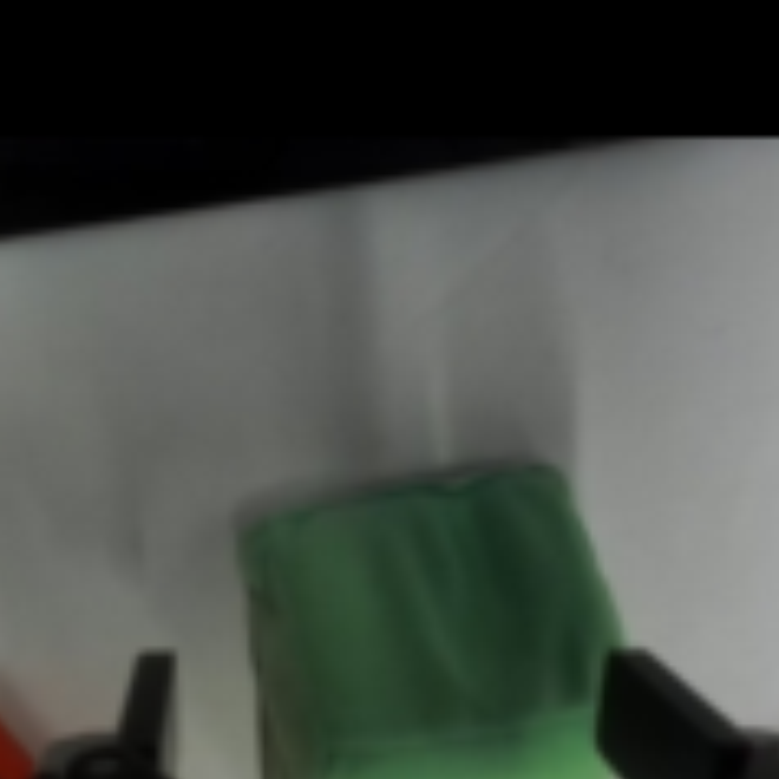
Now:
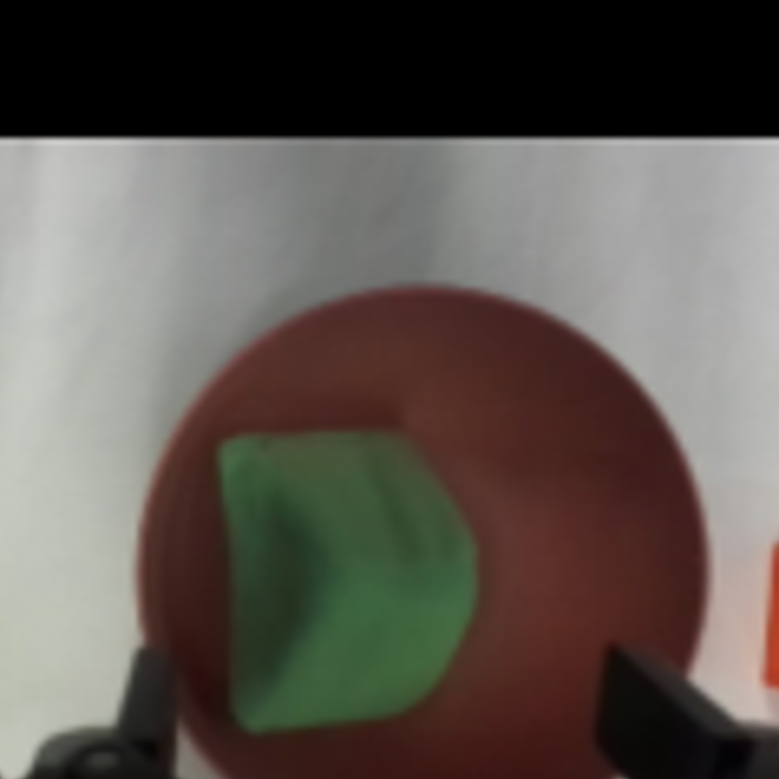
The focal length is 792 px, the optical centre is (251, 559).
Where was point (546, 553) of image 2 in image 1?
out of view
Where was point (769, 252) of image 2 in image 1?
out of view
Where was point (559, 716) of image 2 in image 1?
out of view
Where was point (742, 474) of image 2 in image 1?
out of view
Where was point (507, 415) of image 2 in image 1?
out of view
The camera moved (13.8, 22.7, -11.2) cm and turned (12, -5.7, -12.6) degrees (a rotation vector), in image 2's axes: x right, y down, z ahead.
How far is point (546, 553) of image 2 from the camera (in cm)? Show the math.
In image 1: out of view, so can't triangulate
Depth by eye ≈ 29.5 cm
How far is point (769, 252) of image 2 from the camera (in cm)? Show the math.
In image 1: out of view, so can't triangulate
Depth by eye ≈ 30.3 cm
